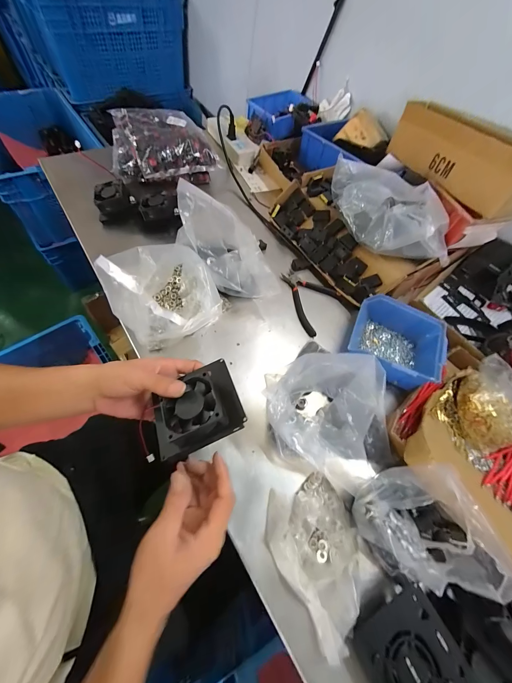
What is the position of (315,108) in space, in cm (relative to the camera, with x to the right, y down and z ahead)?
(17.5, -69.5, 75.3)

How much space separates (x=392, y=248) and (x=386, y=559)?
0.460 meters

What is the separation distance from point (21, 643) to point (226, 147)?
0.947 meters

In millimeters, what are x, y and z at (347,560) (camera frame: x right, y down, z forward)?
(104, 249, 306)

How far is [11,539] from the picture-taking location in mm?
277

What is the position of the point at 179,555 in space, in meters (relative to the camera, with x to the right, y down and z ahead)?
(-0.067, 0.185, 0.228)

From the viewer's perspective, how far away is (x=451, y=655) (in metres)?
0.277

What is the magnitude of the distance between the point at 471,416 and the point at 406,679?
309mm

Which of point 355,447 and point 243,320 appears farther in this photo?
point 243,320

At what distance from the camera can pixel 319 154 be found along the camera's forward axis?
65.4 cm

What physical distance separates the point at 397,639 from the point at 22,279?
8.024ft

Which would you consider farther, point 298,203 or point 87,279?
point 87,279

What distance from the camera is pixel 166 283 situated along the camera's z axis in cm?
45.0

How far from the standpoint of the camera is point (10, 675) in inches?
9.97

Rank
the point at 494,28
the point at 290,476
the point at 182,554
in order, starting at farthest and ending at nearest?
the point at 494,28 > the point at 290,476 > the point at 182,554

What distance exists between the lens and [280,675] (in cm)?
75.1

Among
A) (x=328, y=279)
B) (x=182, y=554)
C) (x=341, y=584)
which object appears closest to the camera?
(x=182, y=554)

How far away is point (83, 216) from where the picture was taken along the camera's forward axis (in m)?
0.594

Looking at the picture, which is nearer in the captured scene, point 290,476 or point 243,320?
point 290,476

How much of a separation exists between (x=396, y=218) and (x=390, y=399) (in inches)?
12.37

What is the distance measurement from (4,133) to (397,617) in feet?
6.745

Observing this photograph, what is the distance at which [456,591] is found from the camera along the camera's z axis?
1.041 feet

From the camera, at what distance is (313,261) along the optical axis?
537 mm
